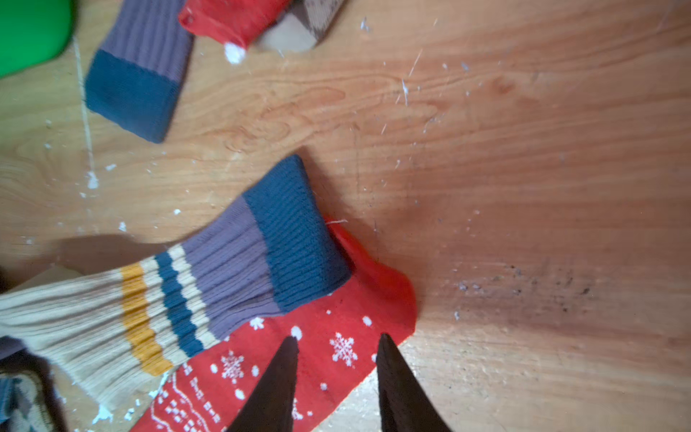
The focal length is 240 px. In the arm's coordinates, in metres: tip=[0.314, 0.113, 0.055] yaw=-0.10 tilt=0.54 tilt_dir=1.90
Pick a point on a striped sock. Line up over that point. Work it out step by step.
Striped sock: at (123, 323)
Going straight down, the gripper lands at: (357, 312)
Offset right in the picture ~ -0.155 m
Offset up in the picture ~ -0.018 m
Picture right, in the arm's axes = (cos(yaw), sin(yaw)) = (cos(-0.10), sin(-0.10)) = (0.995, -0.100)
Picture up, in the arm's axes = (-sin(yaw), cos(yaw)) = (0.100, 0.995)
Move = offset right * picture right + offset up * picture up = -0.155 * (0.995, -0.100) + (-0.018) * (0.100, 0.995) = (-0.156, -0.002) m
Goal = tip + move = (0.314, 0.113) + (-0.156, -0.002) = (0.158, 0.111) m
Length of the move = sqrt((-0.156)**2 + (-0.002)**2) = 0.156 m
Lined up to begin with (within 0.02 m)? 0.156 >= 0.02, so no
